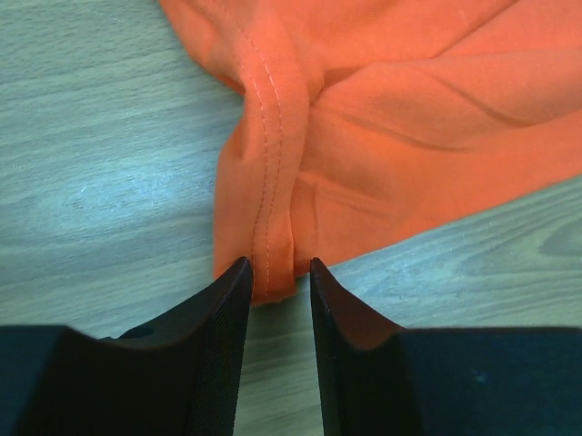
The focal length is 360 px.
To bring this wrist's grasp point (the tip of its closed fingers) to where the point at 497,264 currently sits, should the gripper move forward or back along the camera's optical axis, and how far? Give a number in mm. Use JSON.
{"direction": "forward", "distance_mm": 21}

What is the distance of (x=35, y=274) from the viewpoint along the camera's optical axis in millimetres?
144

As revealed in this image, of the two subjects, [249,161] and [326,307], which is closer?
[326,307]

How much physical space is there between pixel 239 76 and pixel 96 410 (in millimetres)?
115

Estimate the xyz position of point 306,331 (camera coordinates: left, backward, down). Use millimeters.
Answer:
(-6, -160, 49)

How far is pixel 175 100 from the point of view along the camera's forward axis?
0.487 ft

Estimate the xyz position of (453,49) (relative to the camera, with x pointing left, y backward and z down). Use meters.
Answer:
(-0.072, -0.158, -0.078)

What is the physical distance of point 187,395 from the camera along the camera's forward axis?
0.213ft

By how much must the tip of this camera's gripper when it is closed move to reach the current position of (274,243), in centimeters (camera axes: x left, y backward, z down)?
(0.2, 0.2, -1.0)

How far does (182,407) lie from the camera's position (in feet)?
0.206

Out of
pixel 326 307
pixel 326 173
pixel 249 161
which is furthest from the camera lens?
pixel 326 173

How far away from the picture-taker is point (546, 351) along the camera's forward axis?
0.032 meters

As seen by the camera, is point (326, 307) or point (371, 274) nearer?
point (326, 307)

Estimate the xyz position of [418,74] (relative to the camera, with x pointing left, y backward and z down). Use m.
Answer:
(-0.053, -0.149, -0.062)

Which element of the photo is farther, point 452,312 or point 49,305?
point 452,312

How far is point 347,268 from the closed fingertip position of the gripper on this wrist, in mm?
33

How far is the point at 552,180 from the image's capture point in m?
0.170

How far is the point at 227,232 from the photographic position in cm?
14.7

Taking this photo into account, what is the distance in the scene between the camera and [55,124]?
14.3 cm

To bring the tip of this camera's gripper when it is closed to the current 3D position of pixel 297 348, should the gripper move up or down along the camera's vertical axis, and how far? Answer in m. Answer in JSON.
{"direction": "down", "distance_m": 0.038}

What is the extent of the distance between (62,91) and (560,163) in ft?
0.739

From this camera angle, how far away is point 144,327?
8.0cm

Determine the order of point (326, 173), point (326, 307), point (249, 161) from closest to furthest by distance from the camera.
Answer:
1. point (326, 307)
2. point (249, 161)
3. point (326, 173)

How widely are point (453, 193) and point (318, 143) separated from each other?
0.068m

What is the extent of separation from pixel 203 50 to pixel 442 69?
0.327 ft

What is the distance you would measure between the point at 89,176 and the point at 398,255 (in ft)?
0.453

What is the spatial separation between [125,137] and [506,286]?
187mm
